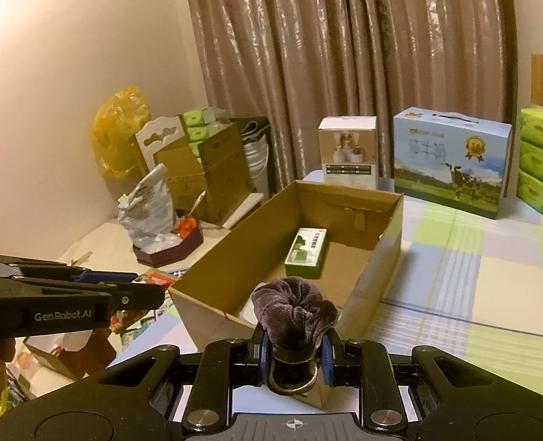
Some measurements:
Relative to the camera, the point at (39, 384) is deeper than the purple velvet scrunchie seen at (292, 308) by sixty centimetres.
Relative to the camera, the point at (116, 171) is deeper than the point at (112, 343) by seventy-two centimetres.
Relative to the camera, the point at (148, 117) is deeper than the point at (425, 314) by one hundred ten centimetres.
Taking depth into account, the point at (112, 343) and the purple velvet scrunchie seen at (292, 308) are eighty-nine centimetres apart.
Seen from the camera, the point at (274, 92) lies at a depth of one hundred sixty-nine centimetres.
The point at (91, 225) and the point at (116, 171) sit about thirty-five centimetres from each other.
The scene depth at the point at (91, 225) is one hundred fifty-seven centimetres.
Measured in 3D, the distance from the point at (425, 314) to the point at (148, 117) is one hundred fifty-eight centimetres.
